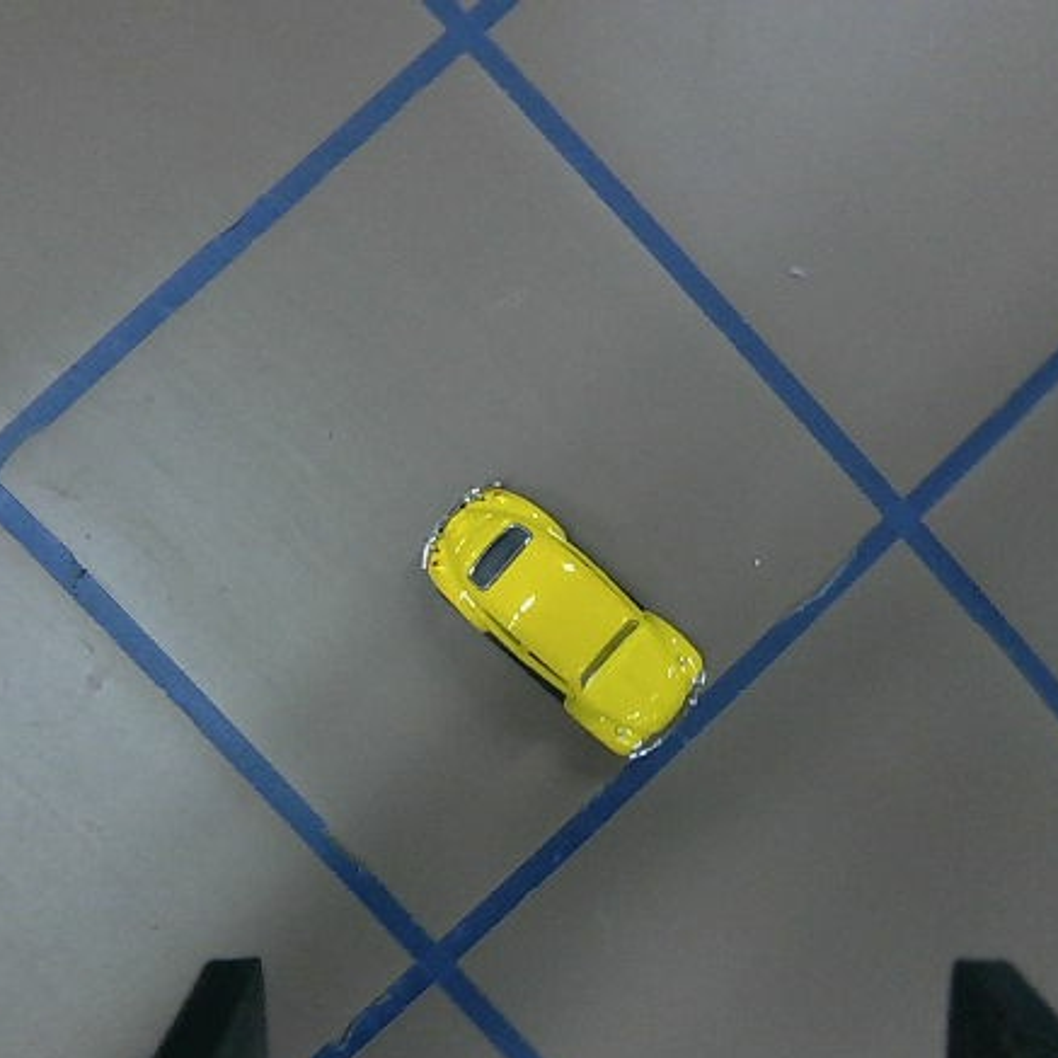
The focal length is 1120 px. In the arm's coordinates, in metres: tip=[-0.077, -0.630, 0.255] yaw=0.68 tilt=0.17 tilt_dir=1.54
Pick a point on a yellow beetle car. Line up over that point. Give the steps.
Yellow beetle car: at (625, 671)
Spot straight below the gripper: (473, 753)
Gap right in the image ≈ 0.051 m
Gap up in the image ≈ 0.031 m
Image right, in the arm's axes = (cos(yaw), sin(yaw)) = (cos(0.68), sin(0.68)) = (0.778, 0.629)
Image up, in the arm's axes = (-sin(yaw), cos(yaw)) = (-0.629, 0.778)
Move = gap right · image right + gap up · image up = 0.051 · (0.778, 0.629) + 0.031 · (-0.629, 0.778) = (0.020, 0.056) m
New position = tip + move = (-0.077, -0.630) + (0.020, 0.056) = (-0.057, -0.574) m
Distance to move = √(0.020² + 0.056²) = 0.059 m
Lined up before the move (within 0.02 m)? 0.059 ≥ 0.02, so no
